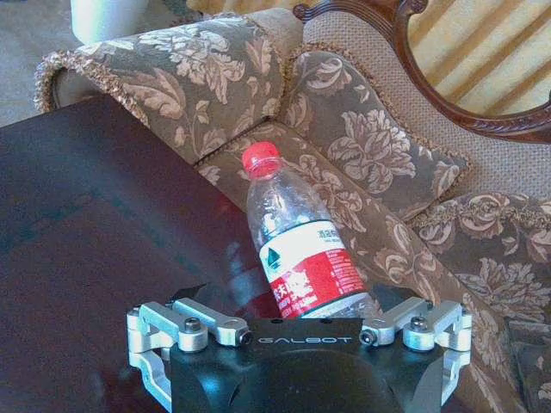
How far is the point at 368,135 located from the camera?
111.0cm

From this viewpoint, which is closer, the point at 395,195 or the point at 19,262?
the point at 19,262

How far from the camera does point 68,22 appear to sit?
1506mm

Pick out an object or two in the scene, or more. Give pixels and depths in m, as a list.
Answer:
- dark glossy bench (95, 249): 0.215 m
- floral sofa (369, 137): 1.112 m

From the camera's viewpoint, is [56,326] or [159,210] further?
[159,210]

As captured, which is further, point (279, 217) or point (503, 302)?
point (503, 302)

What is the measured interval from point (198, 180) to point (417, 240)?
1030 mm

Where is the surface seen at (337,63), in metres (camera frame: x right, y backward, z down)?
(0.188, -1.056, -0.463)

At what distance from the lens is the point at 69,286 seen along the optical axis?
0.648 ft

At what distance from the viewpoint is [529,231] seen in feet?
3.456

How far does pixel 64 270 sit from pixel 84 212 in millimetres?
42

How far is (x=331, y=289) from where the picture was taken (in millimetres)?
219

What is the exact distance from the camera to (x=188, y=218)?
0.261 m

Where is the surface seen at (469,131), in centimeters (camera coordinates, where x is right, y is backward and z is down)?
(70.3, -122.7, -29.1)

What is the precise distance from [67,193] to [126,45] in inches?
22.43

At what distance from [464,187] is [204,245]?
1.176m

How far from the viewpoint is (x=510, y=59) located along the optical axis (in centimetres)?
148.6

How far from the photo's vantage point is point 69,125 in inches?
10.03
